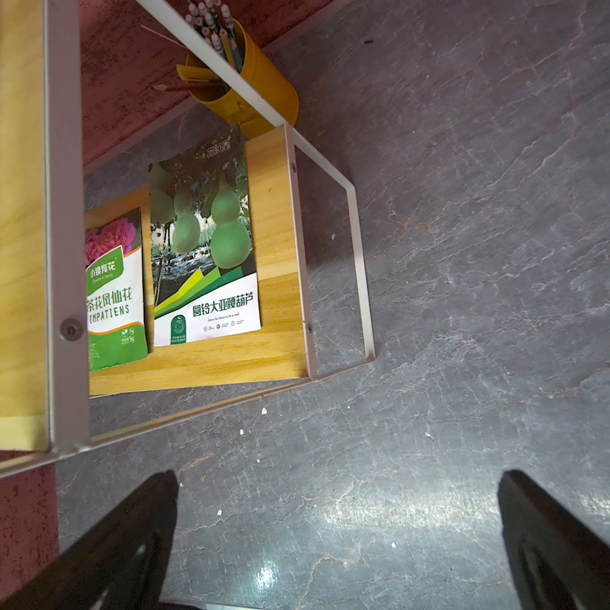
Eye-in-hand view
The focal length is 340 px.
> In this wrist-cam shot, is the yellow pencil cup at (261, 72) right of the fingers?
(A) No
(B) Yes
(A)
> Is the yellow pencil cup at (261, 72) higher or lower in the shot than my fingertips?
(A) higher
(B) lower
(A)
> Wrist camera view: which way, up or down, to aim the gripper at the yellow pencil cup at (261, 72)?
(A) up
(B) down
(A)
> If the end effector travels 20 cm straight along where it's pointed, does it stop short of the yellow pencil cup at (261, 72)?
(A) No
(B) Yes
(B)
